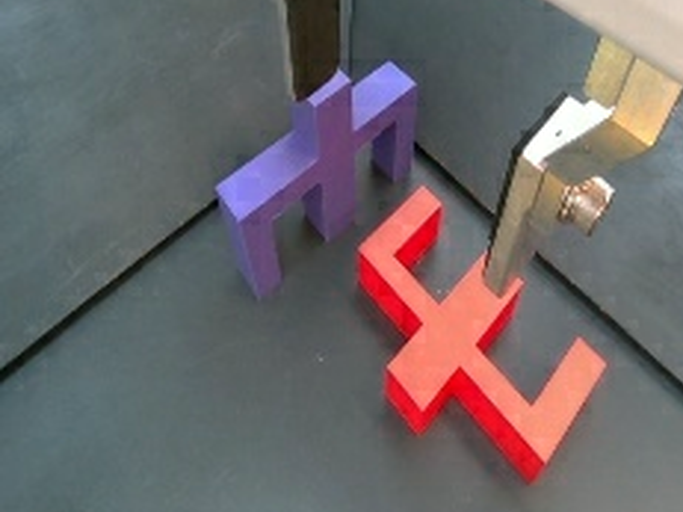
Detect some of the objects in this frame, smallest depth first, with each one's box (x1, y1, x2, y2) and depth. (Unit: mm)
red plastic block: [358, 189, 606, 482], 286 mm
purple plastic block: [216, 62, 417, 296], 311 mm

